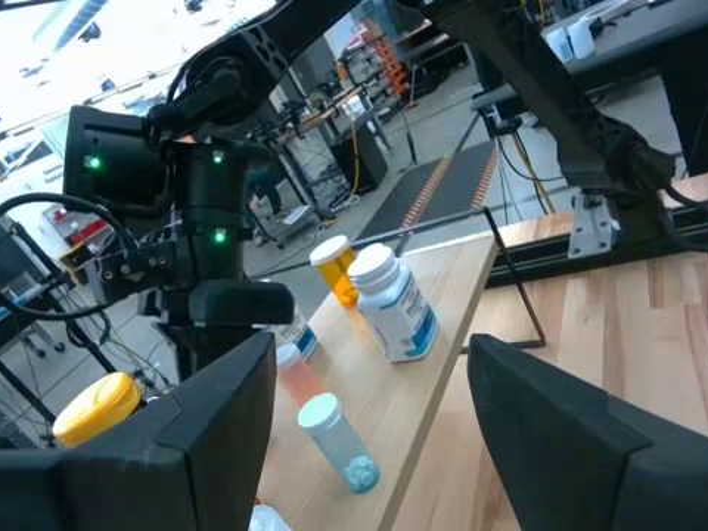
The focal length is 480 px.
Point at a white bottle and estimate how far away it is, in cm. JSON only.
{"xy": [396, 310], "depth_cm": 35.2}
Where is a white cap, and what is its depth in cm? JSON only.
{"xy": [328, 251], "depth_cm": 49.2}
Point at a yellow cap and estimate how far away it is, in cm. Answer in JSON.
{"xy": [105, 404], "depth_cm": 24.9}
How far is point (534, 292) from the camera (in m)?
0.613
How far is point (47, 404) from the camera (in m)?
3.423
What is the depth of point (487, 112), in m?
1.073
